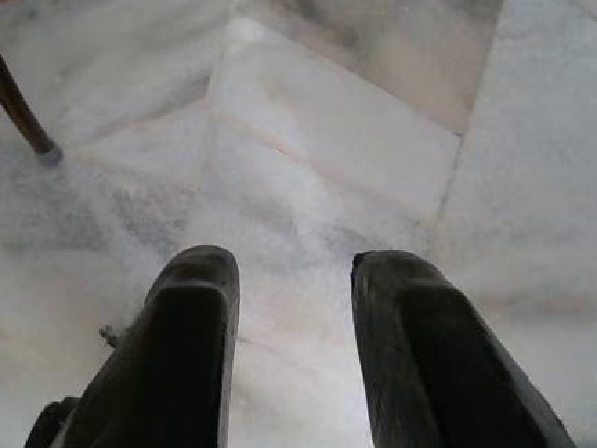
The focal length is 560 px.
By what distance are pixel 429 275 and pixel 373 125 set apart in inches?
23.92

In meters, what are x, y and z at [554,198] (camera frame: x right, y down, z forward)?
(0.316, -0.032, 0.718)

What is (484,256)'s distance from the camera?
0.701 meters

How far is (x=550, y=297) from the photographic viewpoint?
28.20 inches

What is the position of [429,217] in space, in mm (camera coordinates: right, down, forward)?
(156, -7, 688)

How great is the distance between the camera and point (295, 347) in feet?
2.144

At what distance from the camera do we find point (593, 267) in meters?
0.727

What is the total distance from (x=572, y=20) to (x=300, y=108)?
14.44 inches

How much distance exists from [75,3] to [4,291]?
1.093 ft

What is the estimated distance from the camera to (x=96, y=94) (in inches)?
24.38

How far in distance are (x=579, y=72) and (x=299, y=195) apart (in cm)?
39.2

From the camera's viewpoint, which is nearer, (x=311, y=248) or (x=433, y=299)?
(x=433, y=299)

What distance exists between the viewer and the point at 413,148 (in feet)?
2.244

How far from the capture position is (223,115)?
0.643m

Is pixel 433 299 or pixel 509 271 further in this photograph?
pixel 509 271

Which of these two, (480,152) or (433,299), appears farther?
(480,152)

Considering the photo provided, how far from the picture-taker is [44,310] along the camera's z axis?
1.996 feet

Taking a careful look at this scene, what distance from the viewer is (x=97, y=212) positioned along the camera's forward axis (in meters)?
0.618

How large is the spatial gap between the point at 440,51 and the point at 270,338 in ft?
1.305

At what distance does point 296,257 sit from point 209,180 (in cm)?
13.5

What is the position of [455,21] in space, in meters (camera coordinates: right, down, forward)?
(0.188, -0.245, 0.694)
